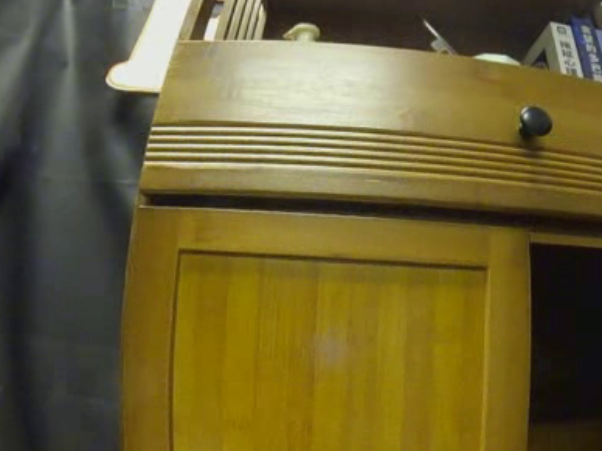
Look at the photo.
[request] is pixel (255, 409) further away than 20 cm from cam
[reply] Yes
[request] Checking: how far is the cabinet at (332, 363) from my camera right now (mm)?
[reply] Around 284 mm
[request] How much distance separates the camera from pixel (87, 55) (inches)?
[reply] Around 31.4 in
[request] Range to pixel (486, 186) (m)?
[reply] Around 0.314 m
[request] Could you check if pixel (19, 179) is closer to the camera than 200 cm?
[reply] Yes
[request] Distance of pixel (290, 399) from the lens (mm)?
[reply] Around 277 mm
